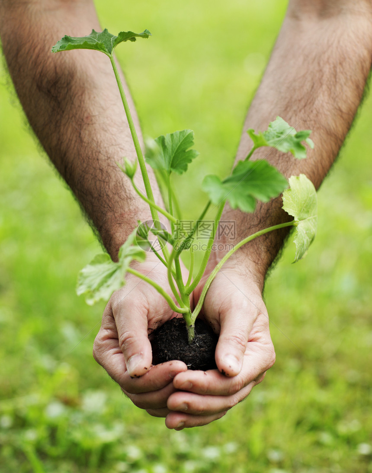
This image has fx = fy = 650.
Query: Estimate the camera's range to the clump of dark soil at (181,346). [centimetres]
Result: 53.2
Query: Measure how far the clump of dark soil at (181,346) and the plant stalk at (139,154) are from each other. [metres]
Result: 0.161
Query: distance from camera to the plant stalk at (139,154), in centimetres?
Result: 49.3
